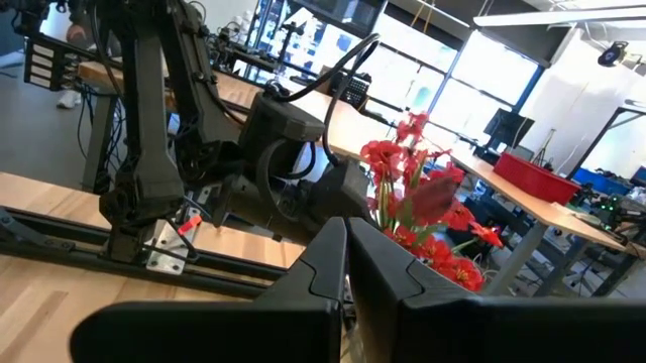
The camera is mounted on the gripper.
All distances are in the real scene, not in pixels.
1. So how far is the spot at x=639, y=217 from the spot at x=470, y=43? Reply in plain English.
The actual distance between the spot at x=639, y=217 and the spot at x=470, y=43 is close to 3.01 meters.
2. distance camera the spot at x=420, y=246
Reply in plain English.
The camera is separated from the spot at x=420, y=246 by 0.32 meters.
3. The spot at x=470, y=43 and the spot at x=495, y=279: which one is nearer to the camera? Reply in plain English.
When the spot at x=470, y=43 and the spot at x=495, y=279 are compared by distance to the camera, the closer is the spot at x=495, y=279.
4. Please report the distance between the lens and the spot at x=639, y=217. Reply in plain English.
From where the picture was taken, the spot at x=639, y=217 is about 2.58 meters away.
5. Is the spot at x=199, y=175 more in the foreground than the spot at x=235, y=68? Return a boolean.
true
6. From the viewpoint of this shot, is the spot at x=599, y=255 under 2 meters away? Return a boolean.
false
